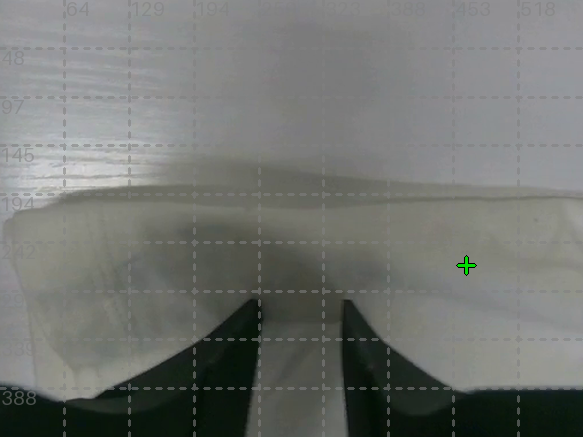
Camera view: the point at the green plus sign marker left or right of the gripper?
right
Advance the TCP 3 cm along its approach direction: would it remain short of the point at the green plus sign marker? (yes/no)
No.
